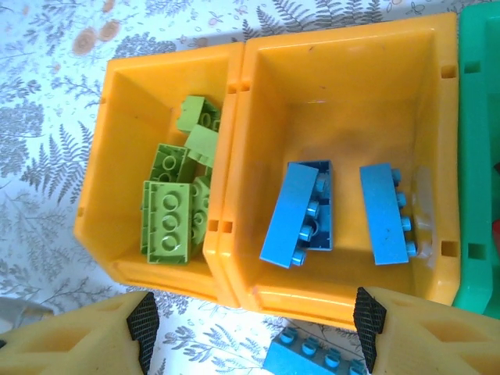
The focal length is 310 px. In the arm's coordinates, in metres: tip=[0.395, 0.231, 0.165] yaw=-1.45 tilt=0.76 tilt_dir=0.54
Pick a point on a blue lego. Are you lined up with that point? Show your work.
Blue lego: at (312, 362)
Where the gripper would land if lowered vertically: (322, 280)
Offset right in the picture ≈ -0.008 m
Offset up in the picture ≈ -0.050 m
Picture right, in the arm's axes = (cos(yaw), sin(yaw)) = (cos(-1.45), sin(-1.45)) = (0.121, -0.993)
Picture up, in the arm's axes = (-sin(yaw), cos(yaw)) = (0.993, 0.121)
Move = offset right * picture right + offset up * picture up = -0.008 * (0.121, -0.993) + (-0.050) * (0.993, 0.121) = (-0.051, 0.002) m
New position = tip + move = (0.395, 0.231) + (-0.051, 0.002) = (0.344, 0.233) m
Distance to move = sqrt((-0.051)^2 + 0.002^2) = 0.051 m
Lined up (within 0.02 m)? 0.051 >= 0.02, so no
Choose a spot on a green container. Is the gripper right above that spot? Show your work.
Green container: at (478, 156)
Where the gripper would land if lowered vertically: (322, 280)
Offset right in the picture ≈ 0.086 m
Offset up in the picture ≈ 0.058 m
Picture right, in the arm's axes = (cos(yaw), sin(yaw)) = (cos(-1.45), sin(-1.45)) = (0.121, -0.993)
Picture up, in the arm's axes = (-sin(yaw), cos(yaw)) = (0.993, 0.121)
Move = offset right * picture right + offset up * picture up = 0.086 * (0.121, -0.993) + 0.058 * (0.993, 0.121) = (0.068, -0.078) m
New position = tip + move = (0.395, 0.231) + (0.068, -0.078) = (0.463, 0.153) m
Distance to move = sqrt(0.068^2 + (-0.078)^2) = 0.103 m
Lined up (within 0.02 m)? 0.103 >= 0.02, so no
